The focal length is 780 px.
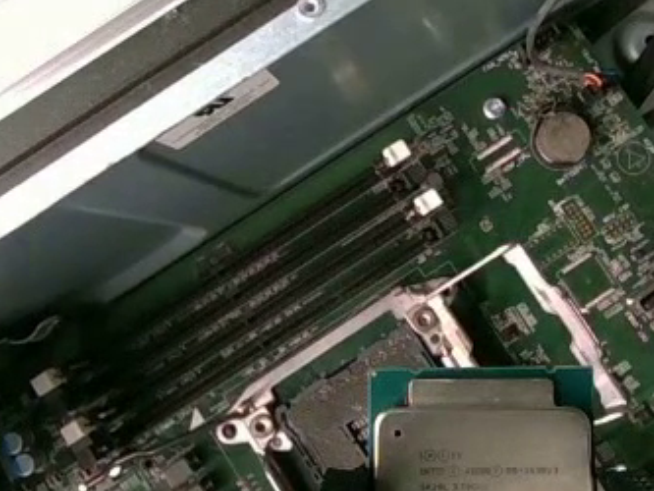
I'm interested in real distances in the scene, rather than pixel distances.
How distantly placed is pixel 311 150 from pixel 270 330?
7.0 centimetres

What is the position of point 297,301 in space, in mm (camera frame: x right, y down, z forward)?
(-10, 20, 293)

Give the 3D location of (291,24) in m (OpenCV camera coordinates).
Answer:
(-0.006, -0.041, 0.143)

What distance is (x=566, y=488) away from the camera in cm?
14.5

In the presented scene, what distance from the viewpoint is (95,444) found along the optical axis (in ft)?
0.962

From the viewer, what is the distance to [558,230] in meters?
0.278

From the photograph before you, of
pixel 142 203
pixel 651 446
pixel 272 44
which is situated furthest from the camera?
pixel 651 446

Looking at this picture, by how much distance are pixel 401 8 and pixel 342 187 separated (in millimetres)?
110

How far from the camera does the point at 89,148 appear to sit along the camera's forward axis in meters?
0.149

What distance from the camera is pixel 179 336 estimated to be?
0.300 m

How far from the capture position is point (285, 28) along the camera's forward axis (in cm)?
14.3

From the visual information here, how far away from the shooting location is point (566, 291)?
0.277 metres

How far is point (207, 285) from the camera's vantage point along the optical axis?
29.9 cm

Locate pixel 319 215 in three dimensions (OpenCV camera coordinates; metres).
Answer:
(-0.002, -0.012, 0.292)

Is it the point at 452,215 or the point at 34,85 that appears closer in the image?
the point at 452,215

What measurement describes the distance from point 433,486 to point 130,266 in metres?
0.174

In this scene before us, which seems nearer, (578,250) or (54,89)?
(54,89)

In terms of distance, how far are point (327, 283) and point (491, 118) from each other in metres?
0.087

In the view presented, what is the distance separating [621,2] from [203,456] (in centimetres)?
23.5

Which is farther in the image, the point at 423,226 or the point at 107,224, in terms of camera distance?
the point at 423,226

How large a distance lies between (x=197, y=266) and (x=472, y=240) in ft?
0.337

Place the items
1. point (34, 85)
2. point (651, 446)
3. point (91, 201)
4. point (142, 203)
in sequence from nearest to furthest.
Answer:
point (91, 201) → point (142, 203) → point (651, 446) → point (34, 85)

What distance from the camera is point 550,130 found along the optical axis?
275 millimetres
